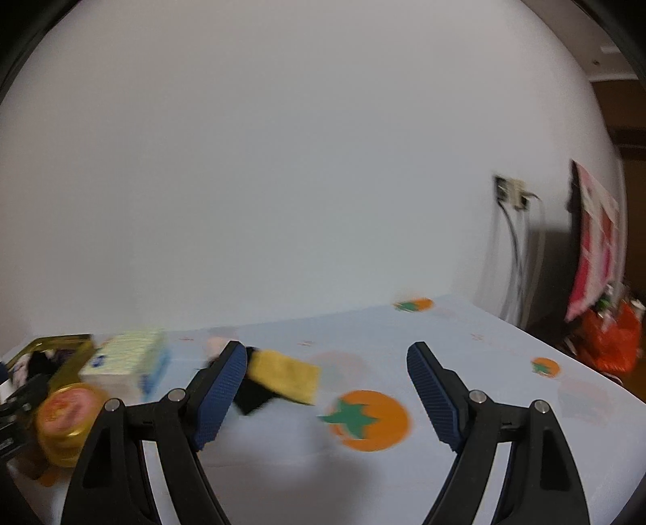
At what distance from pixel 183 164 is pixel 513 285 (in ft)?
2.986

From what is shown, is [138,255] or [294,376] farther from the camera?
[138,255]

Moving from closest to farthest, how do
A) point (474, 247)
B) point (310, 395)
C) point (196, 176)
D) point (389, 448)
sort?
1. point (389, 448)
2. point (310, 395)
3. point (196, 176)
4. point (474, 247)

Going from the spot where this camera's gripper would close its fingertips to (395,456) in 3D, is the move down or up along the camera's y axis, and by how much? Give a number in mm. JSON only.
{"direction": "down", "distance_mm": 115}

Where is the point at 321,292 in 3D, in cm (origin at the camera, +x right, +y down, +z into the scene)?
(-0.8, 3.0, 46.6)

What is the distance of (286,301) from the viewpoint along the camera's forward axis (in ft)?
1.485

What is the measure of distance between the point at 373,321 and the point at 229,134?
410 mm

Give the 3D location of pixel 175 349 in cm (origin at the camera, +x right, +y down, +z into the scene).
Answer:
(-24.4, 11.9, 33.9)

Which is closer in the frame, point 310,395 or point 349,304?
point 310,395

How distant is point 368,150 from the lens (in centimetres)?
41.3

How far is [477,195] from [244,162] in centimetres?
52.9

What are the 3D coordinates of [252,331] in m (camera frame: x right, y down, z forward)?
(-0.129, 0.097, 0.415)

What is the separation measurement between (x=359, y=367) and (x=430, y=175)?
404mm

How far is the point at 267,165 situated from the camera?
375 mm

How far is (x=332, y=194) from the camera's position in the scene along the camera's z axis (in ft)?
1.378

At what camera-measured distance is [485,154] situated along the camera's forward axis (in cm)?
49.0

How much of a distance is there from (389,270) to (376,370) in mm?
247

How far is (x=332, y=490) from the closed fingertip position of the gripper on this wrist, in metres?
0.125

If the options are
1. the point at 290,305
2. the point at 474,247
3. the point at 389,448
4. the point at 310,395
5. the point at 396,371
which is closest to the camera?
the point at 389,448

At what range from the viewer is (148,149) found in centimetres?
30.2

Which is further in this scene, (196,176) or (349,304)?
(349,304)

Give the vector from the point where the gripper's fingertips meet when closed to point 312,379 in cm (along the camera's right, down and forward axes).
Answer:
(-1.6, 7.2, 11.6)

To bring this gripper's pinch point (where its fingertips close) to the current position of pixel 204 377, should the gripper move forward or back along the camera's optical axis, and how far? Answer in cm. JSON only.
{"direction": "back", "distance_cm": 5.1}

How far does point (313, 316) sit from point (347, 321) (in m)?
0.070

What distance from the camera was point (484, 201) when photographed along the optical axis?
522 millimetres

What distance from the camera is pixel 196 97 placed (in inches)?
11.75

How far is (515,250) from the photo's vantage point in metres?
0.596
